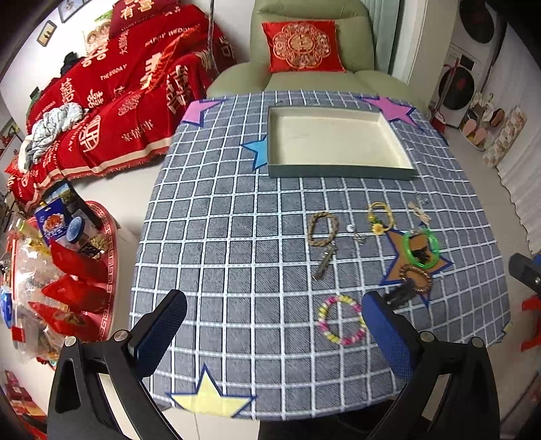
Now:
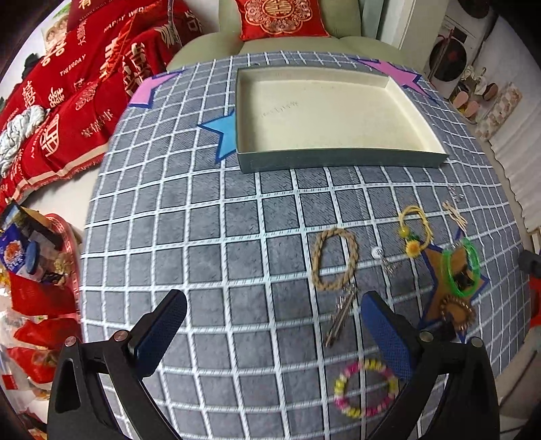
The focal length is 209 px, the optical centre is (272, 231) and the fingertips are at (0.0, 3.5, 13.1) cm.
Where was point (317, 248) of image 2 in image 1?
[311, 222]
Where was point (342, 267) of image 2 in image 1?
[326, 234]
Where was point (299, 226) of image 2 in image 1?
[302, 209]
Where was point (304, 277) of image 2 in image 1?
[302, 237]
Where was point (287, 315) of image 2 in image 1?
[290, 259]
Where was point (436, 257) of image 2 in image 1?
[397, 237]
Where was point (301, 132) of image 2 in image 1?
[309, 154]
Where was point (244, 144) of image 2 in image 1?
[272, 160]
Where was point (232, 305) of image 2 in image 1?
[257, 251]
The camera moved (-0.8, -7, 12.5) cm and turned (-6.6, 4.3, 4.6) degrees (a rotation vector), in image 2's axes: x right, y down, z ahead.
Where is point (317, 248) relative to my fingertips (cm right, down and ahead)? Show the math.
In image 1: (311, 222)
Lens distortion: small
Corrected for the turn = (311, 222) rotated by (6.6, -4.3, -4.6) degrees = (294, 195)
Parallax in y = 195 − 248 = -53 px
Pixels from centre = 195 − 231 = -36 px
Depth = (focal length × move down − pixels from centre × move ahead) ÷ parallax = (209 × (-7) − (-36) × 12.5) ÷ (-53) = (-1463 − (-450)) ÷ (-53) = -1013 ÷ (-53) = 19.1 cm
Right of the camera = (x − centre x) × depth ÷ focal length = (317 − 272) × 19.1 ÷ 209 = 4.1 cm
Down from the camera = (y − centre y) × depth ÷ focal length = (248 − 231) × 19.1 ÷ 209 = 1.6 cm
From the fingertips = (right, down, depth) − fingertips = (4.1, 1.6, 19.1) − (0.0, 3.5, 13.1) = (4.1, -1.9, 6.0) cm
If I closed now, would that point be between the fingertips? no
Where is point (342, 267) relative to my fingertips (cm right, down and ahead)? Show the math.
In image 1: (326, 234)
Lens distortion: small
Corrected for the turn = (326, 234) rotated by (6.6, -4.3, -4.6) degrees = (309, 206)
Parallax in y = 206 − 267 = -61 px
Pixels from centre = 206 − 231 = -25 px
Depth = (focal length × move down − pixels from centre × move ahead) ÷ parallax = (209 × (-7) − (-25) × 12.5) ÷ (-61) = (-1463 − (-312.5)) ÷ (-61) = -1150.5 ÷ (-61) = 18.9 cm
Right of the camera ≈ 6.6 cm
Down from the camera ≈ 3.4 cm
From the fingertips = (right, down, depth) − fingertips = (6.6, 3.4, 18.9) − (0.0, 3.5, 13.1) = (6.6, -0.1, 5.8) cm
If I closed now, would that point be between the fingertips? no
